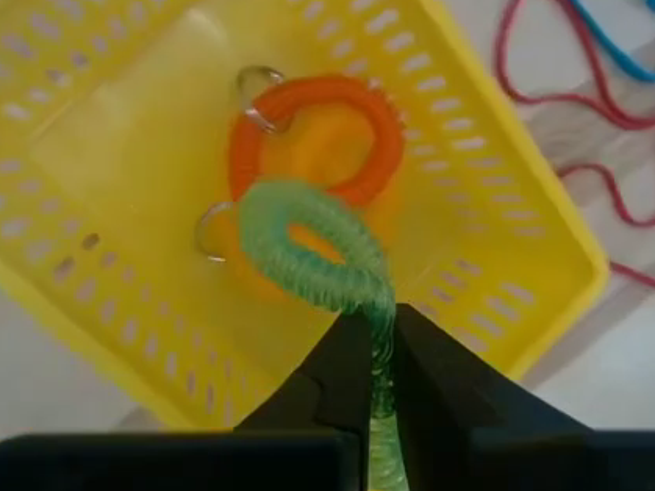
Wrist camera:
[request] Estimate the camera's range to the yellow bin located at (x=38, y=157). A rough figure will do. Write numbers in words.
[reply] six inches
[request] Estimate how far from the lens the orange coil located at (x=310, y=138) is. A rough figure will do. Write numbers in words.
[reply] six inches
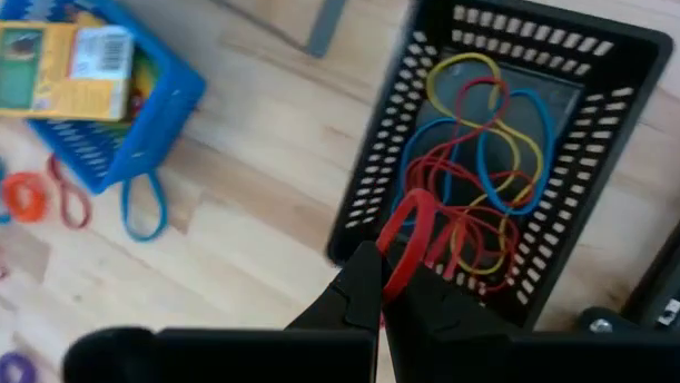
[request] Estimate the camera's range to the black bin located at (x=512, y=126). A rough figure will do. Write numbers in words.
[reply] eight inches
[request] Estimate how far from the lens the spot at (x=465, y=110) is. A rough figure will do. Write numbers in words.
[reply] nine inches
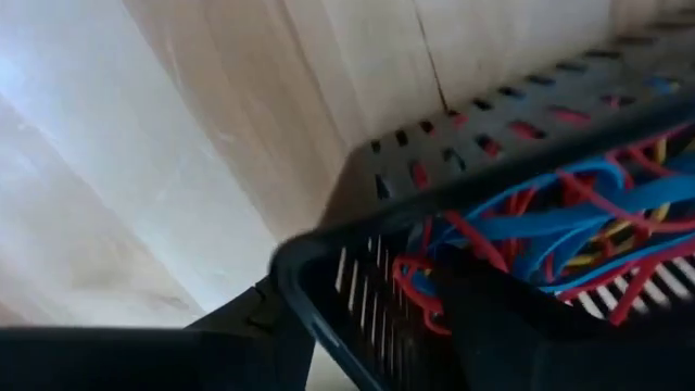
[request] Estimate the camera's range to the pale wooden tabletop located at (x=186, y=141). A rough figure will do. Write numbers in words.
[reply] four inches
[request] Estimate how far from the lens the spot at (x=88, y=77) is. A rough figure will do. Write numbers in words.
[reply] four inches
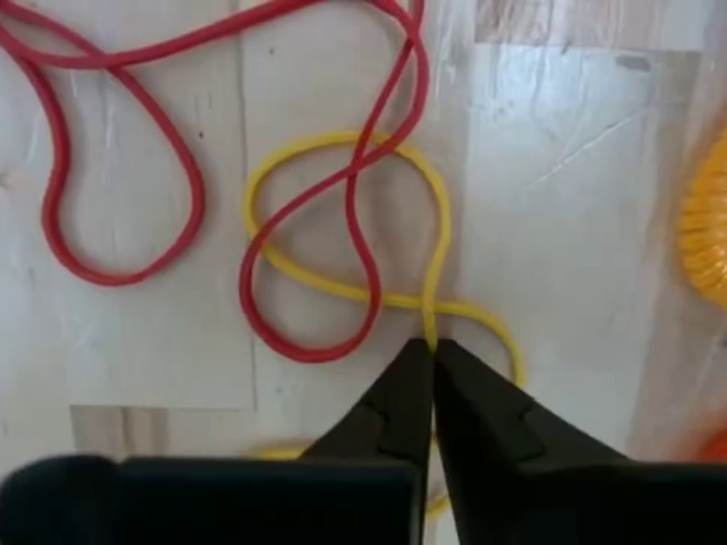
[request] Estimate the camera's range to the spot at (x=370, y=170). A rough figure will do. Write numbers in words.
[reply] four inches
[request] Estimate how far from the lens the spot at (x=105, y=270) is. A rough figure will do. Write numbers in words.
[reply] four inches
